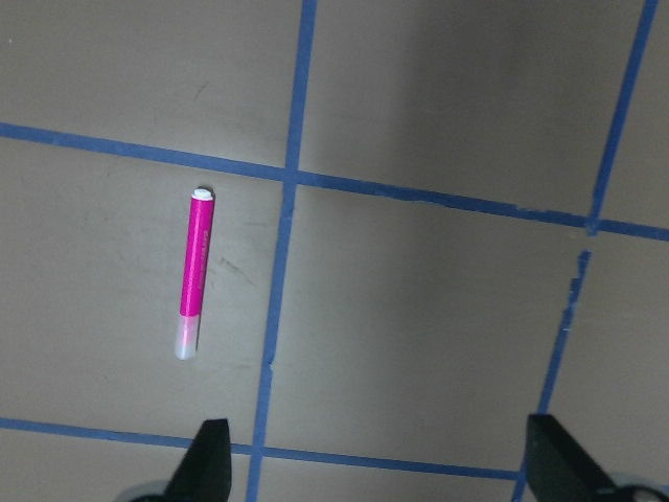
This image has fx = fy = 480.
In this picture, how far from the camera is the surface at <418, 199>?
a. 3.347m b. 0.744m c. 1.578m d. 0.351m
d
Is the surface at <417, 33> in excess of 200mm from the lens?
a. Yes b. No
a
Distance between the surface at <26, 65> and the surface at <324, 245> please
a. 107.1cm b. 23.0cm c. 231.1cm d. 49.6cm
b
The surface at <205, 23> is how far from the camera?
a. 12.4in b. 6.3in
a
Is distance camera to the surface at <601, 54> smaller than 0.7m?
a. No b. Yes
b
